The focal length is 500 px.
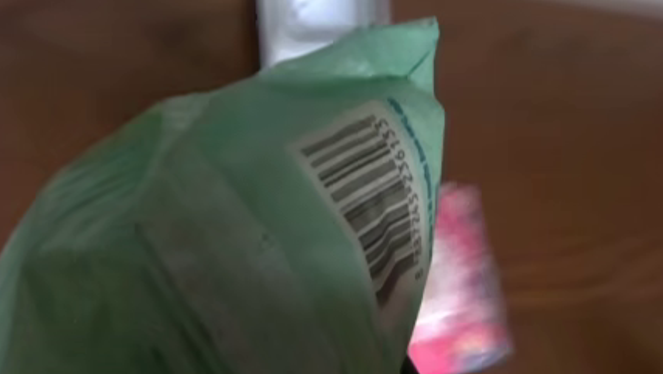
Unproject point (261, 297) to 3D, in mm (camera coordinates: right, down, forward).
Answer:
(-10, 15, 70)

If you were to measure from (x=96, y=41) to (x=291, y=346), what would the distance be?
36.7 centimetres

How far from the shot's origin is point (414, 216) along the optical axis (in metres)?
0.090

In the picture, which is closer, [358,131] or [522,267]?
[358,131]

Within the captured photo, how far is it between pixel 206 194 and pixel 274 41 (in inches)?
11.47

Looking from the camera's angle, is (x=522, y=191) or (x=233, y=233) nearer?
(x=233, y=233)

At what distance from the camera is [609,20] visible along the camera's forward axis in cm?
57.9

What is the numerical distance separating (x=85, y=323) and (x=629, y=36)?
0.669 metres

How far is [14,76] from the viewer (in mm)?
344

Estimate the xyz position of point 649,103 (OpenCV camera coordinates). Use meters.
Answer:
(0.356, -0.093, 0.558)

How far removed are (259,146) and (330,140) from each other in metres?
0.012

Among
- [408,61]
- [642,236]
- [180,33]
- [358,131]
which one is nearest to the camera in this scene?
[358,131]

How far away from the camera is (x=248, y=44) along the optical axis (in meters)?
0.412

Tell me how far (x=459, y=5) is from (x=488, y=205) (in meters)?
0.208

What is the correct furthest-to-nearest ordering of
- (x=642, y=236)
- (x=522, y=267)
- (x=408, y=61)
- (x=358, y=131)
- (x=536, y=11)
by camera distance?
1. (x=536, y=11)
2. (x=642, y=236)
3. (x=522, y=267)
4. (x=408, y=61)
5. (x=358, y=131)

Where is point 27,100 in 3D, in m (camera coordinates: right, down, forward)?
(-0.205, -0.058, 0.342)

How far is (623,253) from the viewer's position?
18.67 inches

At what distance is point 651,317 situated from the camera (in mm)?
461

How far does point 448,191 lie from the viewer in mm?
365

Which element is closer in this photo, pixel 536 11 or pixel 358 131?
pixel 358 131

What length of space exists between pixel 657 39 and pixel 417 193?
65.4 centimetres

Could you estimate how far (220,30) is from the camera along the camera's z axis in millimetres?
408

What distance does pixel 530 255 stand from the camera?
43.7cm
